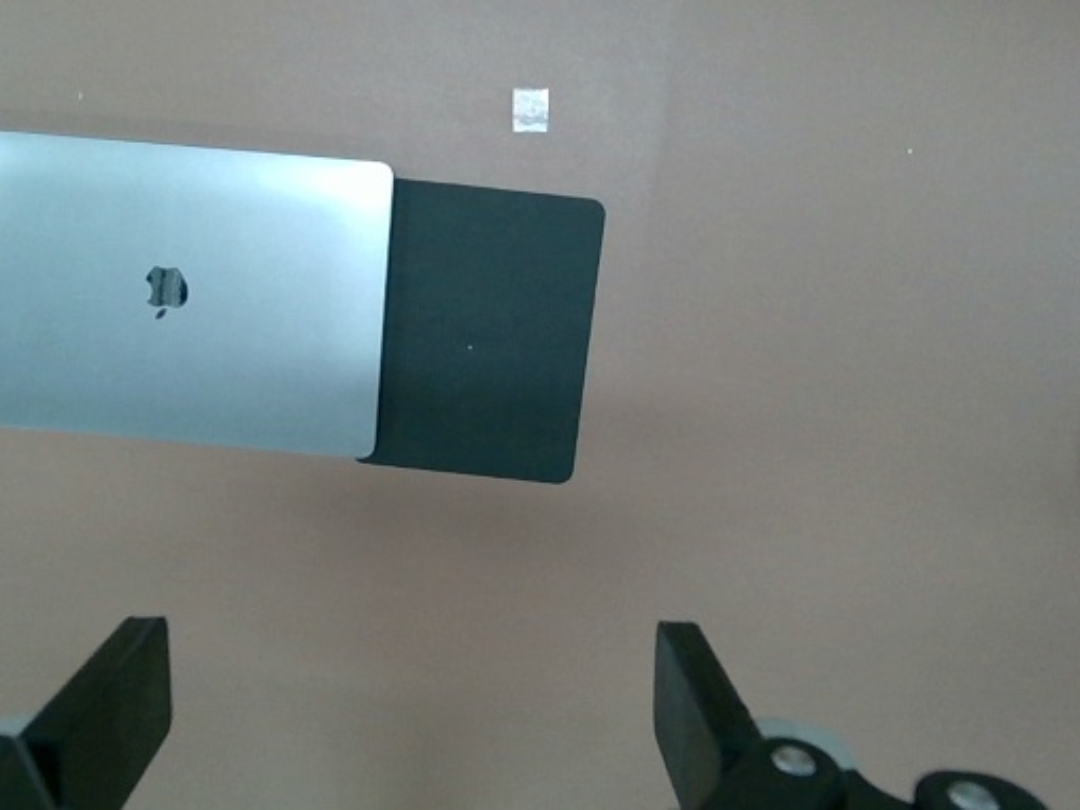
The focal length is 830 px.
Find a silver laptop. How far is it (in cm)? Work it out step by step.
Position in the image: (164, 292)
Endpoints: (156, 436), (180, 148)
Span in pixels = √((180 − 156)² + (436 − 148)²) = 289 px
Physical span ≈ 20.7 cm
Distance from the camera = focal length × physical span / span in pixels = 830 × 20.7 / 289 = 59.4 cm
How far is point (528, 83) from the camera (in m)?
0.57
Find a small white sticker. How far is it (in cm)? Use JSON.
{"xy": [528, 100], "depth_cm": 56.8}
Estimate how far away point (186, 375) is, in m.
0.59
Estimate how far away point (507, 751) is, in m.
0.63
